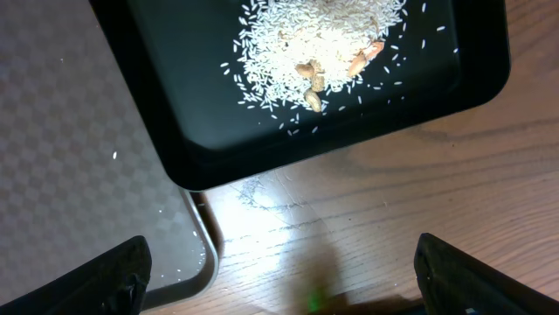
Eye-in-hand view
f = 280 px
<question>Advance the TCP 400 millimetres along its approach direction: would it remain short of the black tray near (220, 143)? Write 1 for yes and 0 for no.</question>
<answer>0</answer>
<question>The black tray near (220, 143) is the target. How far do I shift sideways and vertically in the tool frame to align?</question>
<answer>52 millimetres to the left, 25 millimetres down</answer>
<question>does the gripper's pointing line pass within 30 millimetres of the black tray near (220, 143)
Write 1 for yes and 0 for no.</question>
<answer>0</answer>
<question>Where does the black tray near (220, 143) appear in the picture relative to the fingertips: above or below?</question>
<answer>above</answer>
